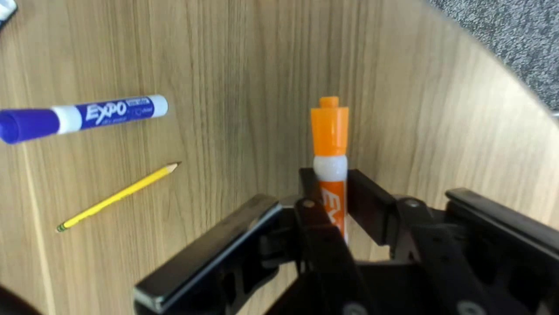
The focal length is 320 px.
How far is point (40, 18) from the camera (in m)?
0.289
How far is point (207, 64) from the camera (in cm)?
24.3
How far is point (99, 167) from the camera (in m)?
0.307
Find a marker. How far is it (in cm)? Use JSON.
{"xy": [329, 116], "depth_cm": 15.3}
